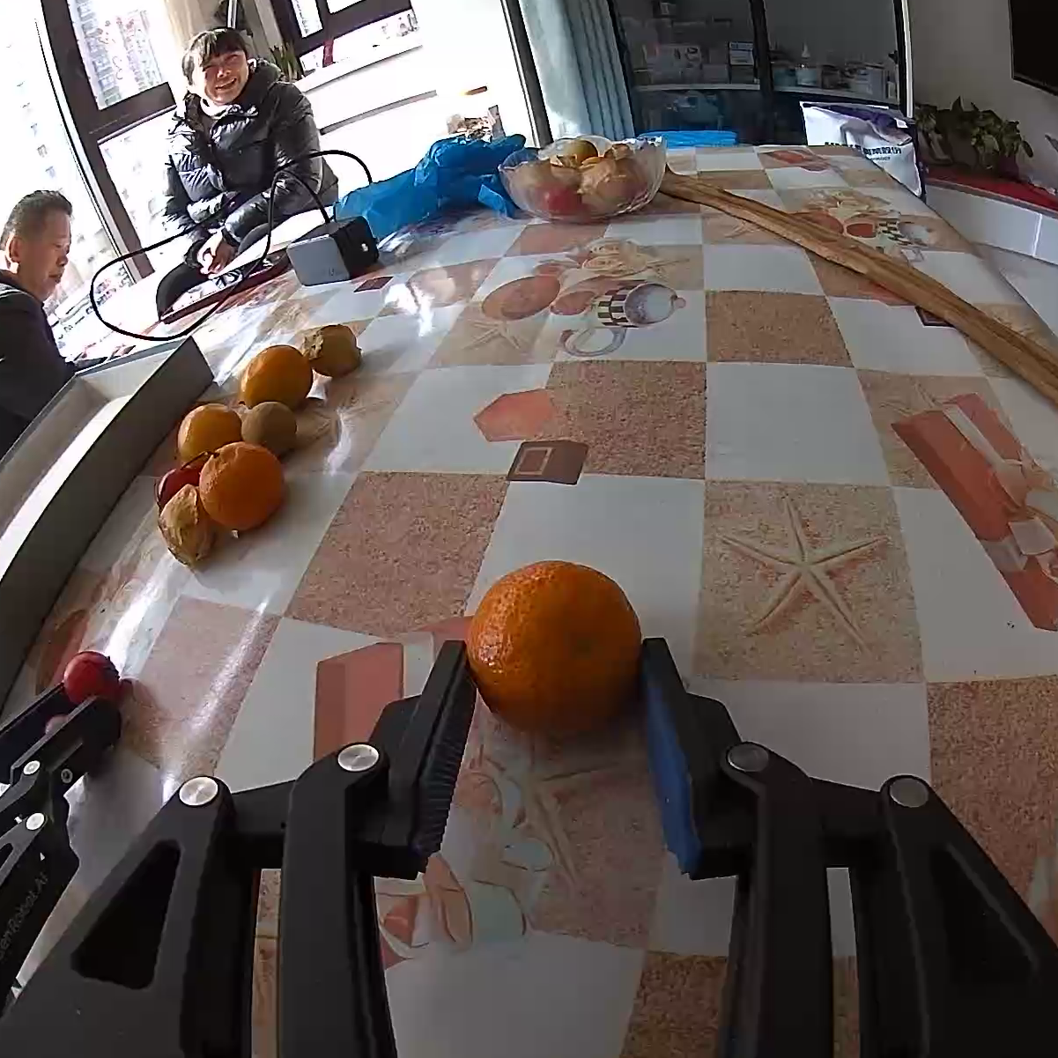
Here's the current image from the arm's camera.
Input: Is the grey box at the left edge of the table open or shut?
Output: Open.
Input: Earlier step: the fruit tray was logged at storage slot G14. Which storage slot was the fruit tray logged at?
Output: Slot G14.
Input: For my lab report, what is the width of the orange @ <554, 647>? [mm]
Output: 36
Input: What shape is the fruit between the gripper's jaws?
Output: Round, like a slightly flattened ball.
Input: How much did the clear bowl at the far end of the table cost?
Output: I can't tell the bowl's price from the photo.
